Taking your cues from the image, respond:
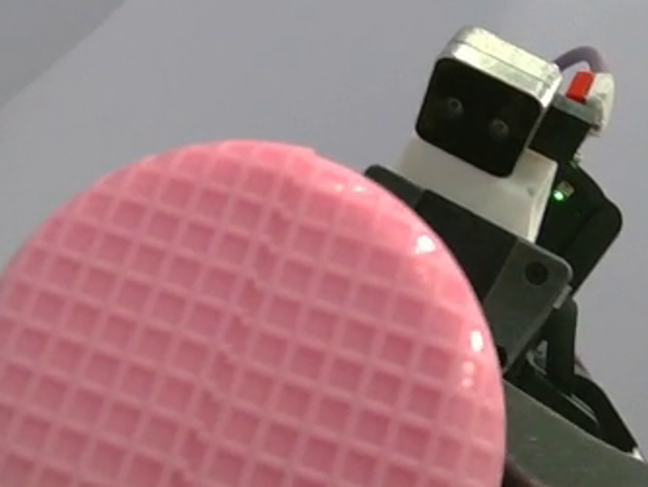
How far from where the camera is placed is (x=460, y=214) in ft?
0.869

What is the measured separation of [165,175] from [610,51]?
0.798 meters

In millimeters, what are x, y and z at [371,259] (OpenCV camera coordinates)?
(4, 1, 69)

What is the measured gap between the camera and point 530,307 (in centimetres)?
24.5

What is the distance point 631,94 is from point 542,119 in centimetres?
57.0

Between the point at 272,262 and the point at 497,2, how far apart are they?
811 mm

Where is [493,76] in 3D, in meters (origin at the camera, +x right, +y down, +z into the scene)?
(0.057, -0.056, 0.252)

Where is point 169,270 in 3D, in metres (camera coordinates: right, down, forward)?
(-0.014, 0.002, 0.070)

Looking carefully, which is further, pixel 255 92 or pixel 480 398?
pixel 255 92

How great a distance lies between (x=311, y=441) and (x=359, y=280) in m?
0.015

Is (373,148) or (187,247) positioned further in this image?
(373,148)

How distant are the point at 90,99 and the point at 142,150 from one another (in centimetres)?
9.7

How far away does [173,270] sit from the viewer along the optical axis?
2.74 inches

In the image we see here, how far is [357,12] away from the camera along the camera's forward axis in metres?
0.854

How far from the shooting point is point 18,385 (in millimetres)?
68

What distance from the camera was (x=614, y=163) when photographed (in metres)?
0.760

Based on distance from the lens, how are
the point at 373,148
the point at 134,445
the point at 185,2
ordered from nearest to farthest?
the point at 134,445, the point at 373,148, the point at 185,2

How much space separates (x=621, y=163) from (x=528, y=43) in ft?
0.526

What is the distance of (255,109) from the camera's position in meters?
0.868

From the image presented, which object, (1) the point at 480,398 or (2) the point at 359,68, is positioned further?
(2) the point at 359,68

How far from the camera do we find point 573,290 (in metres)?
0.357

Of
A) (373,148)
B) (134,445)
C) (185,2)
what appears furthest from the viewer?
(185,2)

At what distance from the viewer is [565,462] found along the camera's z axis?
76mm
